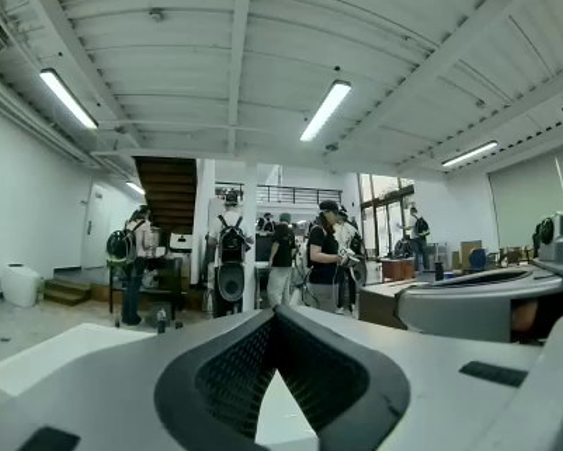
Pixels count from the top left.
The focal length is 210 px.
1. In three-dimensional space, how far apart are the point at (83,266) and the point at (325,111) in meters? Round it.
Approx. 5.4 m
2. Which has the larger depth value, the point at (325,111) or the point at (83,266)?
The point at (83,266)
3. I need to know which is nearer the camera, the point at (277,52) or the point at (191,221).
The point at (277,52)
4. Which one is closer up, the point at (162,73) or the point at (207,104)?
The point at (162,73)
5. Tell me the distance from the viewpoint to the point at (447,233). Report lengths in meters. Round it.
Approx. 4.7 m
